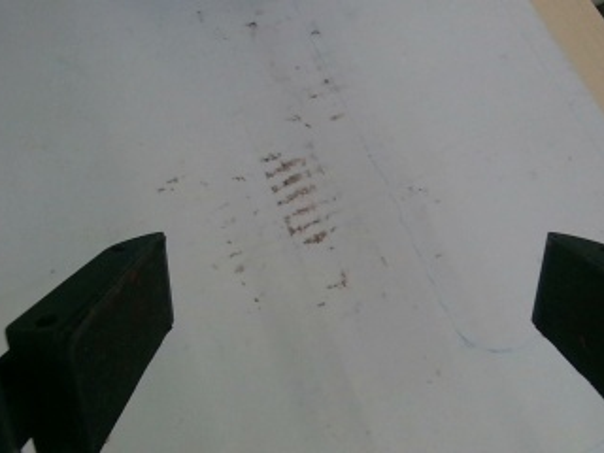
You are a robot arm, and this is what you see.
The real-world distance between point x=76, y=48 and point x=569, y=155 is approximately 386 mm.
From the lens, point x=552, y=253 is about 90 mm away.
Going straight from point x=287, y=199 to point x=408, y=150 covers 99 mm.
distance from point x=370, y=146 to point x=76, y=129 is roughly 208 mm
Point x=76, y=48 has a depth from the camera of 307 mm.
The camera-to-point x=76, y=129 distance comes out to 287 mm.
